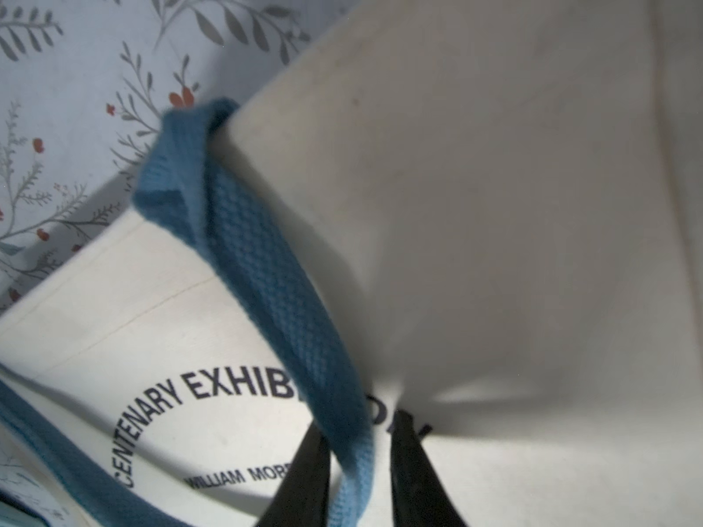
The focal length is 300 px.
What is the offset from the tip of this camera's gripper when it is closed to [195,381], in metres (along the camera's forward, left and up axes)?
(0.030, 0.069, 0.004)

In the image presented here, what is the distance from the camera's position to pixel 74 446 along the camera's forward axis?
0.541 feet

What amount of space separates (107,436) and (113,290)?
96 mm

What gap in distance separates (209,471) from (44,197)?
0.465 feet

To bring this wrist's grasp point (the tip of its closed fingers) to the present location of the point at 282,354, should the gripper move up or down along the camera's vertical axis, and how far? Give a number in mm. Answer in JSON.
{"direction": "up", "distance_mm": 26}

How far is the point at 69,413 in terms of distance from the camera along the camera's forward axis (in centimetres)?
16.5

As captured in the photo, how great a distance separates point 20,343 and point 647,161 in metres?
0.23

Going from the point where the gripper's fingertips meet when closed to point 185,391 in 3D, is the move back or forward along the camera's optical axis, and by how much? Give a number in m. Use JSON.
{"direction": "forward", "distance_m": 0.035}

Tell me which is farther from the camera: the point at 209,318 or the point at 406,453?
the point at 209,318

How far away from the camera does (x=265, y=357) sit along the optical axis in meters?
0.11

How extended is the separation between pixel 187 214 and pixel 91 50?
0.08 metres

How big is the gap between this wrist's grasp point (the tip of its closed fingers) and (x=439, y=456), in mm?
41

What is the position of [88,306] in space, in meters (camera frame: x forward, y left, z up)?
(0.124, 0.106, -0.016)

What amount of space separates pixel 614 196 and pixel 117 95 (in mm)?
153

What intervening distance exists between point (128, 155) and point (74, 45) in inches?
1.43

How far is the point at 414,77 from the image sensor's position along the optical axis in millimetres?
60

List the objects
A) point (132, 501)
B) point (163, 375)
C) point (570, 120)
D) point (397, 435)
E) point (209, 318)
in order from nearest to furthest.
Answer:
point (570, 120) → point (397, 435) → point (209, 318) → point (163, 375) → point (132, 501)

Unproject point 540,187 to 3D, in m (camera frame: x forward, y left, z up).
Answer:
(0.060, -0.039, 0.015)

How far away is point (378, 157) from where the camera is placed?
69mm

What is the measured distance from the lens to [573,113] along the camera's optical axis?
5.2 centimetres

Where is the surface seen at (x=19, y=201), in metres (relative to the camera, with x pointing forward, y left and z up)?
(0.148, 0.159, 0.028)

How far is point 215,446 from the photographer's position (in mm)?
137

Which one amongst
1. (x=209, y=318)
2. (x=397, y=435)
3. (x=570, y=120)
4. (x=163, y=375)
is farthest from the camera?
(x=163, y=375)

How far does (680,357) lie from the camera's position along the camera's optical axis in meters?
0.06

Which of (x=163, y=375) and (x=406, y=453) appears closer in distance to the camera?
(x=406, y=453)

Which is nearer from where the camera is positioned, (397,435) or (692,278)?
(692,278)

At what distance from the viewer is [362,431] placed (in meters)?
0.09
